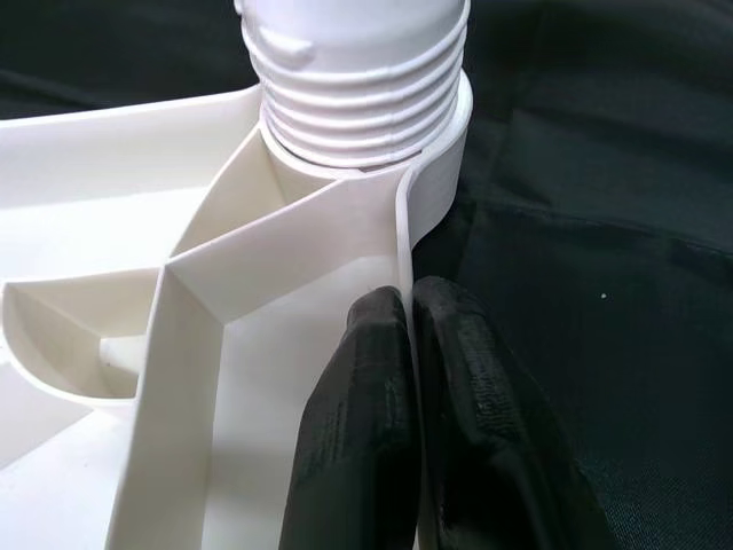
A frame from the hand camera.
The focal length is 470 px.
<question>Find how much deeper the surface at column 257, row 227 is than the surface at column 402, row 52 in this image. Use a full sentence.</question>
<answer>The front-to-back separation from the surface at column 402, row 52 back to the surface at column 257, row 227 is 0.025 meters.</answer>
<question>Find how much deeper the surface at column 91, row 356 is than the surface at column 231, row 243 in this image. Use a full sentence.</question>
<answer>The front-to-back separation from the surface at column 231, row 243 back to the surface at column 91, row 356 is 0.022 meters.</answer>
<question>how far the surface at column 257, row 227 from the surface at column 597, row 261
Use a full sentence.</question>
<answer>From the surface at column 257, row 227 to the surface at column 597, row 261 it is 0.100 meters.</answer>
